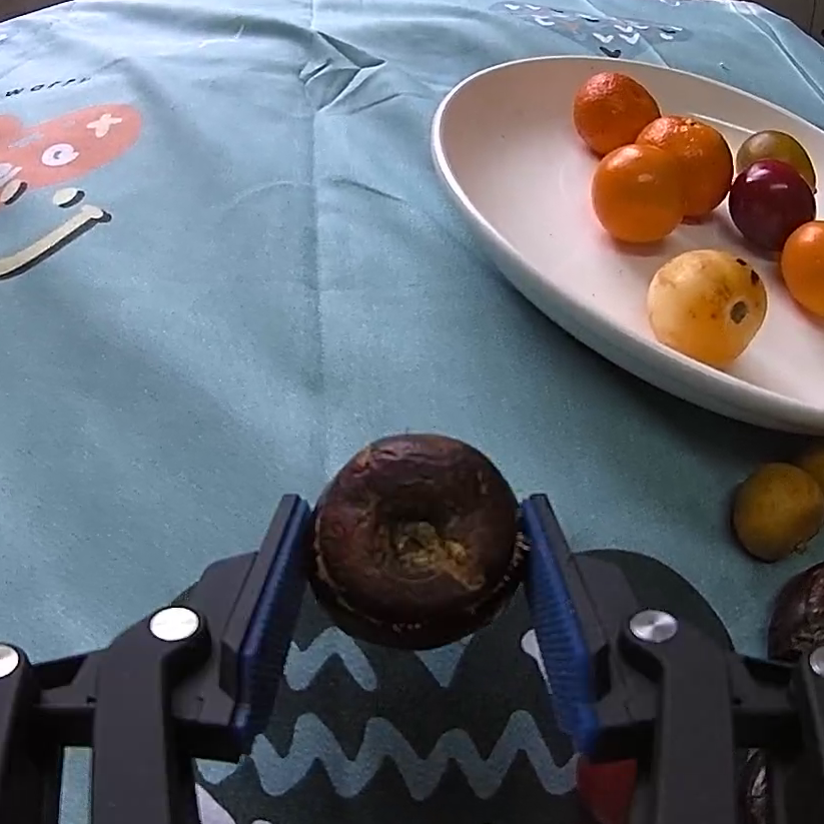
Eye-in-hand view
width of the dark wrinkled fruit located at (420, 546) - 3.8 cm
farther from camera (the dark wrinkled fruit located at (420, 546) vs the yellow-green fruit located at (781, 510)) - the yellow-green fruit
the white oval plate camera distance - 25.8 cm
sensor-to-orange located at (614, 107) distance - 25.6 cm
